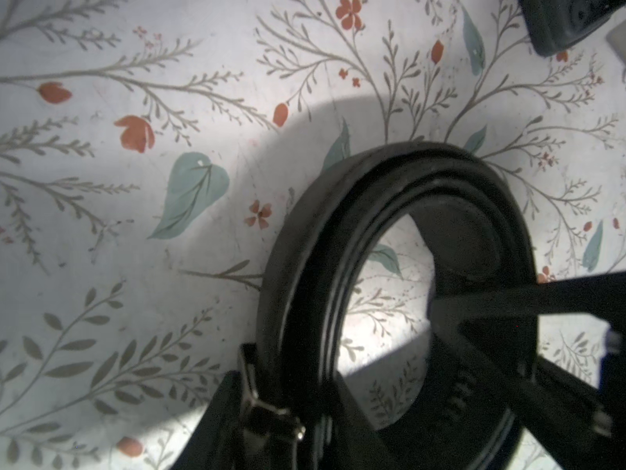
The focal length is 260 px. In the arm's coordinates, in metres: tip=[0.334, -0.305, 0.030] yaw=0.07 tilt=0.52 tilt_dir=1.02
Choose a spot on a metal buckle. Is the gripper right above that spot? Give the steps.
Metal buckle: pixel (267, 413)
Spot straight below the gripper: (282, 384)
Error right in the image ≈ -0.010 m
Error up in the image ≈ 0.003 m
Image right, in the arm's axes = (cos(yaw), sin(yaw)) = (cos(0.07), sin(0.07)) = (0.998, 0.070)
Image up, in the arm's axes = (-sin(yaw), cos(yaw)) = (-0.070, 0.998)
Move = error right * image right + error up * image up = -0.010 * (0.998, 0.070) + 0.003 * (-0.070, 0.998) = (-0.010, 0.002) m
Target = tip + move = (0.334, -0.305) + (-0.010, 0.002) = (0.324, -0.303) m
Length of the move = sqrt((-0.010)^2 + 0.002^2) = 0.010 m
Lined up (within 0.02 m)? 0.010 < 0.02, so yes
